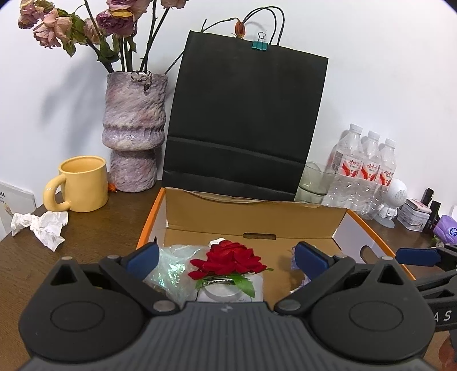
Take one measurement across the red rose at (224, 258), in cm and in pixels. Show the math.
Actual size ≈ 5.5 cm
Endpoints: (190, 262), (254, 255)
Apparent size = sqrt((254 - 190)^2 + (262 - 255)^2) = 64 px
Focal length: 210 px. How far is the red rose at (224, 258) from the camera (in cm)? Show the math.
Depth = focal length * actual size / apparent size = 210 * 5.5 / 64 = 18.0 cm
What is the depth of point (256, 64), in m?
0.314
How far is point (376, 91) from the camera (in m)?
0.401
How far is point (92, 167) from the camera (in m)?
0.356
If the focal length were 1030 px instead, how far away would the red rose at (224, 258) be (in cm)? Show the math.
Depth = focal length * actual size / apparent size = 1030 * 5.5 / 64 = 88.5 cm
